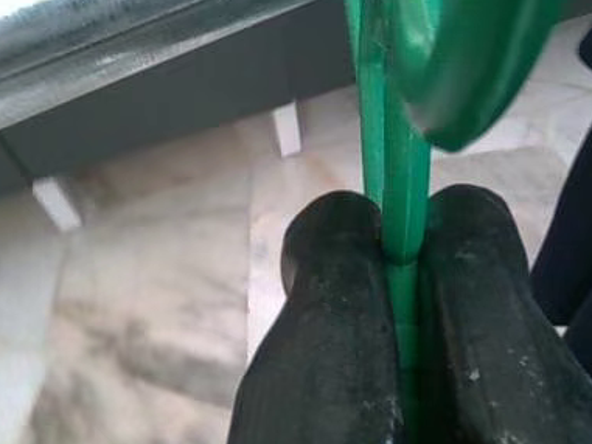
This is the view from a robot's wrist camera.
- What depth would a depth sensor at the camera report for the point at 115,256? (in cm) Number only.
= 103.5
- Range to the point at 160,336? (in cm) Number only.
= 94.5
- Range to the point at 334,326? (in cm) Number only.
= 6.5
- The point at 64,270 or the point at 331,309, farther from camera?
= point at 64,270
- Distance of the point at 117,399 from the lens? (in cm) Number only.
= 89.5
